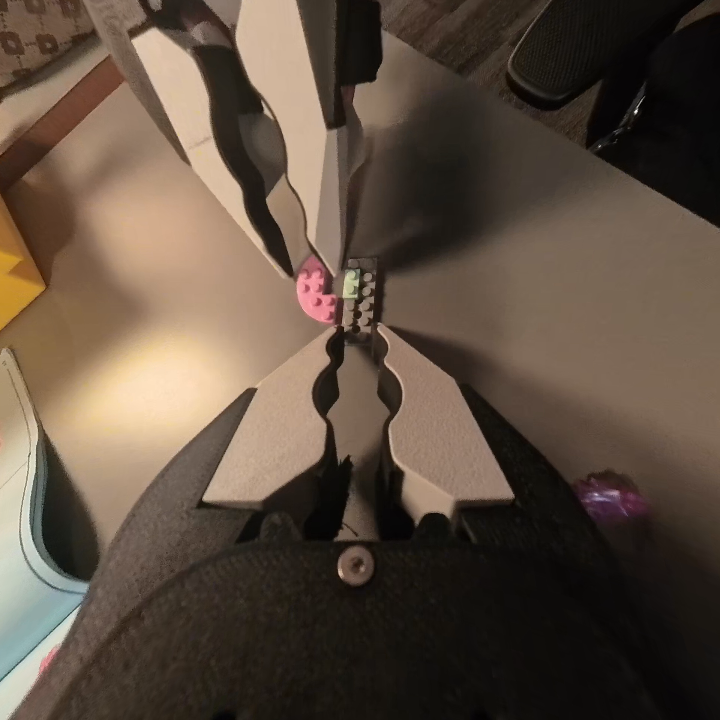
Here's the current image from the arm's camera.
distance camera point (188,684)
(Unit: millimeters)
About 39 millimeters
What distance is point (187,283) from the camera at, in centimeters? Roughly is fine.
About 19 centimeters
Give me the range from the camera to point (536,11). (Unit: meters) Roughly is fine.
About 0.97 meters
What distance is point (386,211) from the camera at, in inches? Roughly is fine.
About 7 inches
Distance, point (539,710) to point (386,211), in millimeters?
About 183 millimeters
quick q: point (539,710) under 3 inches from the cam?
Yes
